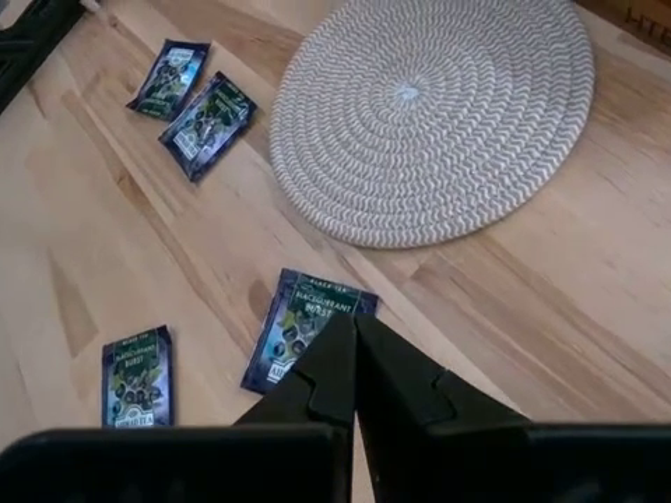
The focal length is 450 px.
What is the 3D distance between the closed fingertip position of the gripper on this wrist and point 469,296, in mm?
137

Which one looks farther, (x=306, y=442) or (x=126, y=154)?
(x=126, y=154)

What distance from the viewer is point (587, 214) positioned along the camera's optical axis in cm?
22.1

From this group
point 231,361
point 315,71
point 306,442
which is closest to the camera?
point 306,442

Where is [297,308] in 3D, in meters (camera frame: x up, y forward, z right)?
(-0.033, 0.269, -0.023)

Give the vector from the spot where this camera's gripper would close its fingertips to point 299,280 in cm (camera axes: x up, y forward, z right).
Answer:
(0.1, 16.6, -2.8)

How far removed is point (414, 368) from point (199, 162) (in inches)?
12.23

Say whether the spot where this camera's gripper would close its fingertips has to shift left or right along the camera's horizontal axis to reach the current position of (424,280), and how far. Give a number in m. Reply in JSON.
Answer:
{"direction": "right", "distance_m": 0.041}

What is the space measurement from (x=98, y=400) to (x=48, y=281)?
13.5 cm

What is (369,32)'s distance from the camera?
0.316 metres

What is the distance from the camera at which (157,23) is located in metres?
0.452

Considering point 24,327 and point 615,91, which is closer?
point 615,91

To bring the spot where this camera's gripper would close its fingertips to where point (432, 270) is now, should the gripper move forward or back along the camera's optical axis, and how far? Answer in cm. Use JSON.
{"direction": "forward", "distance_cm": 13.6}

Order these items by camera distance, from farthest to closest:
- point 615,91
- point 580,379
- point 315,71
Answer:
point 315,71, point 615,91, point 580,379

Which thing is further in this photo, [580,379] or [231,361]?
[231,361]

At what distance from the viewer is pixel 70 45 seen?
1.693 ft

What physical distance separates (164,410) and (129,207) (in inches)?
6.92

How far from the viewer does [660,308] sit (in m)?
0.196

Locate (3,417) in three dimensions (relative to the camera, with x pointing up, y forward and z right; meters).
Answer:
(-0.133, 0.351, -0.267)

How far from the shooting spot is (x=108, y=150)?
41.3cm

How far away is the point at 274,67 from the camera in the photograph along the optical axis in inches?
13.95

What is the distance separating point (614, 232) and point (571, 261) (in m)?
0.023

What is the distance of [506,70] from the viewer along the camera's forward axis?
0.854 ft

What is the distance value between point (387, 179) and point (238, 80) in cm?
17.8

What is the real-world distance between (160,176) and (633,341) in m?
0.336

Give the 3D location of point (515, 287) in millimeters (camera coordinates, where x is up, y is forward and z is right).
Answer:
(-17, 224, 87)

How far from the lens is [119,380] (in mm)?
307
